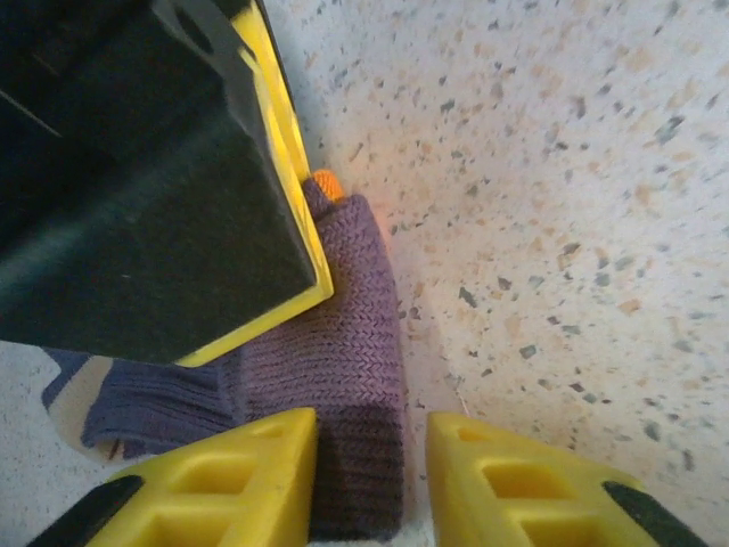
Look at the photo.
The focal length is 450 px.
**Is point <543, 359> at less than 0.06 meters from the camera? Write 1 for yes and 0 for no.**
0

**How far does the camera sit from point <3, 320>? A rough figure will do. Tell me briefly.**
0.07 meters or so.

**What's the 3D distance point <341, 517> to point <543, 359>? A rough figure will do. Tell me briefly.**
Somewhere around 0.06 meters.

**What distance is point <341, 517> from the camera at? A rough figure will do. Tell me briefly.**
Approximately 0.10 meters.

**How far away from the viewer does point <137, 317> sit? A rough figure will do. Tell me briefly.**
The camera is 0.07 meters from point <137, 317>.

